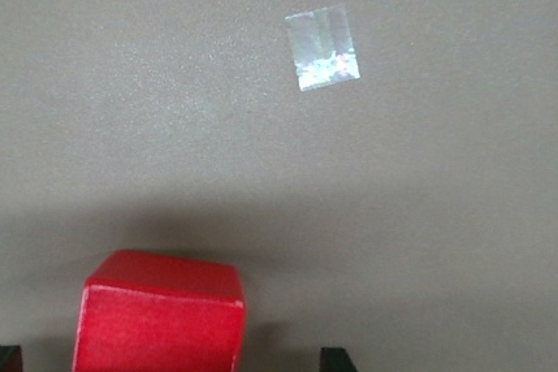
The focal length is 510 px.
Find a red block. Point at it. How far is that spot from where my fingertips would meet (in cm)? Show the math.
Where the fingertips would meet: at (172, 358), depth ~ 16.4 cm
Red block: at (161, 318), depth ~ 15.2 cm
Forward = object depth - fingertip depth = 15.2 - 16.4 = -1.2 cm
Right of the fingertips ~ -0.2 cm
Down from the fingertips ~ -1.7 cm
Straight-line distance = sqrt(forward**2 + right**2 + down**2) = sqrt((-1.2)**2 + (-0.2)**2 + (-1.7)**2) = 2.1 cm
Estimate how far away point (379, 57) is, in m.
0.196
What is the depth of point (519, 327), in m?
0.199
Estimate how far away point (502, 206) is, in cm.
19.8
